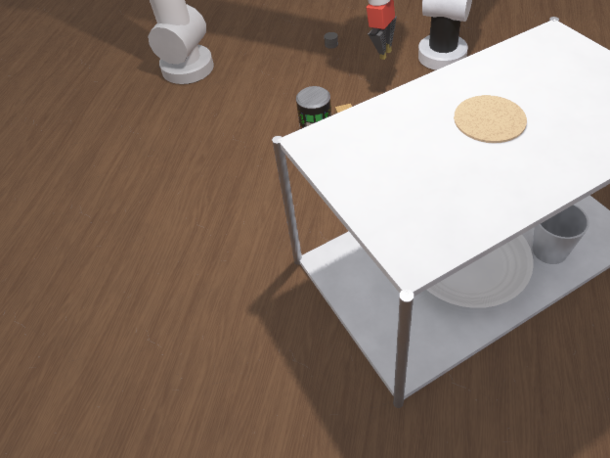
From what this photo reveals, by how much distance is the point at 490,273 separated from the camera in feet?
2.960

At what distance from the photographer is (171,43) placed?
1250mm

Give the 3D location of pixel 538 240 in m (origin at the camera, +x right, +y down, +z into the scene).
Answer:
(0.370, 0.018, 0.883)

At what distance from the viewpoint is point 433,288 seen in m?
0.878

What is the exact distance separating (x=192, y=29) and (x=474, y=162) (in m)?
0.818

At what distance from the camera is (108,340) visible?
91.2 cm

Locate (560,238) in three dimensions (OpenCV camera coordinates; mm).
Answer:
(386, 14, 838)

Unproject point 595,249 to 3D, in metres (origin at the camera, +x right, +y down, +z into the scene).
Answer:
(0.481, 0.033, 0.917)

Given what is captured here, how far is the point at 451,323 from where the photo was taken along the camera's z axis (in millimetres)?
858

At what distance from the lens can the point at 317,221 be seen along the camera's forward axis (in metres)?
1.025

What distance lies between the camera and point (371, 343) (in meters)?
0.850

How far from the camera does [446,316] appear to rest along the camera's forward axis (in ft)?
2.841

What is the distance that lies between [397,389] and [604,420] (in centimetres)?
28.6

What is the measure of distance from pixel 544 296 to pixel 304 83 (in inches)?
28.06

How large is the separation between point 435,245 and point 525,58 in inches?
15.23

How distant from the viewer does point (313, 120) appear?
106.9 cm
